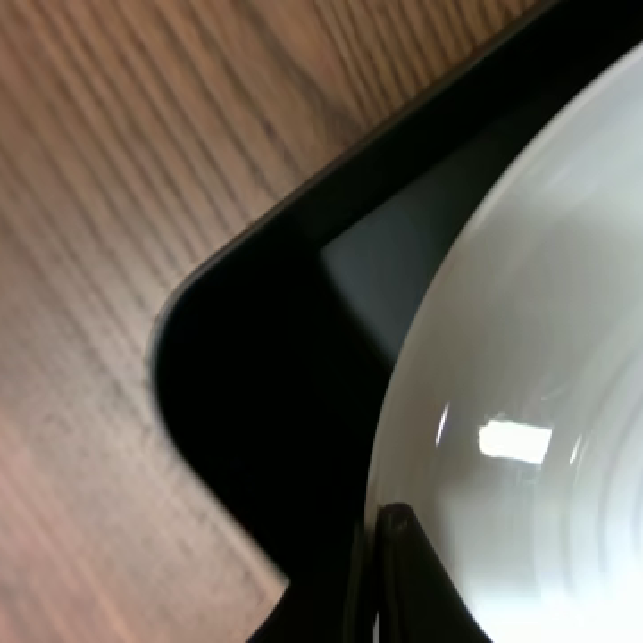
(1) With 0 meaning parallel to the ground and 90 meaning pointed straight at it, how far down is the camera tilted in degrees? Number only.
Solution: 68
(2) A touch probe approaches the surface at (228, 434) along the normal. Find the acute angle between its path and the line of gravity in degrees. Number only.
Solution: 4
